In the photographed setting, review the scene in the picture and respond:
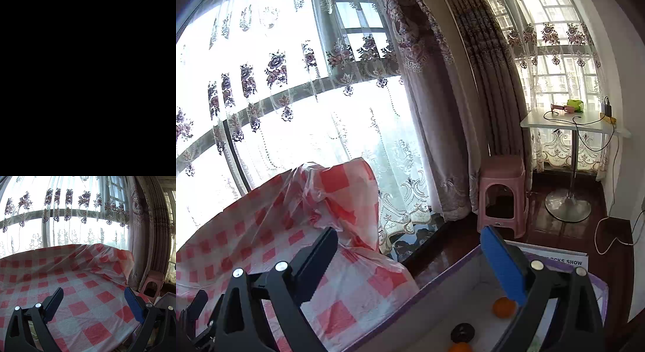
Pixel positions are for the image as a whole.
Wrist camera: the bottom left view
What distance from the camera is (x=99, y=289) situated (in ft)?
1.15

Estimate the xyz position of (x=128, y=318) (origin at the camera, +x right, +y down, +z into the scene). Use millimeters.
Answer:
(118, 163, 190)

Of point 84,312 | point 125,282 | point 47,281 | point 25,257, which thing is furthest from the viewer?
point 25,257

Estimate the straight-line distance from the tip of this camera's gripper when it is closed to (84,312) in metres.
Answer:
0.16

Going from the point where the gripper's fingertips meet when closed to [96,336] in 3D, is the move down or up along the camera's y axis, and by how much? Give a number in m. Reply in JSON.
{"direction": "down", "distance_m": 0.142}

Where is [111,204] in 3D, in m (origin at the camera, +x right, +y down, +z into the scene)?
(0.261, -0.724, 0.786)

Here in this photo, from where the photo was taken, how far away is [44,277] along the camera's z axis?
0.47m

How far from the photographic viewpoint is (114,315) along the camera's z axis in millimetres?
209

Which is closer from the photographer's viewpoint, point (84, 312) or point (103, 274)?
point (84, 312)

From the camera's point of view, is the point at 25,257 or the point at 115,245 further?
the point at 115,245

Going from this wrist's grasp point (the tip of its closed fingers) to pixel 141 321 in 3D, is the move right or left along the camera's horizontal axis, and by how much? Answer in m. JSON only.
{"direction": "right", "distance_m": 0.040}

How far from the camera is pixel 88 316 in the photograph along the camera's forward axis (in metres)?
0.21

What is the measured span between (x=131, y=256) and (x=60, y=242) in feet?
1.82

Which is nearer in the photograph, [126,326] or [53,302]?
[53,302]

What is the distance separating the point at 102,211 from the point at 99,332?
100.0cm

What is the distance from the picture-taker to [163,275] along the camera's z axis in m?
0.82

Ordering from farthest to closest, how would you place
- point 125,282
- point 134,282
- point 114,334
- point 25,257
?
point 134,282 > point 25,257 > point 125,282 > point 114,334

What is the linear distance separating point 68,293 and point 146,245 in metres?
1.03

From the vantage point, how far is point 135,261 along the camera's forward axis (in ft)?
3.16

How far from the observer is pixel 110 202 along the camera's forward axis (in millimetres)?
780

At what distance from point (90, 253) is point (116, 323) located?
0.43 metres

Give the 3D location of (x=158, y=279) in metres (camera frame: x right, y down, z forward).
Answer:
(0.932, 0.197, 0.801)

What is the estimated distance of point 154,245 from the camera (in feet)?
3.63

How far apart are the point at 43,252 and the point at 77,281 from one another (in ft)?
1.12

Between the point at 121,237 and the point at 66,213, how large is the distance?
71.1 centimetres

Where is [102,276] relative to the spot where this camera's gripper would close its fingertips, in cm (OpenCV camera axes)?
(7.0, 3.1, 31.8)

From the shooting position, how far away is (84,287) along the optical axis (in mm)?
368
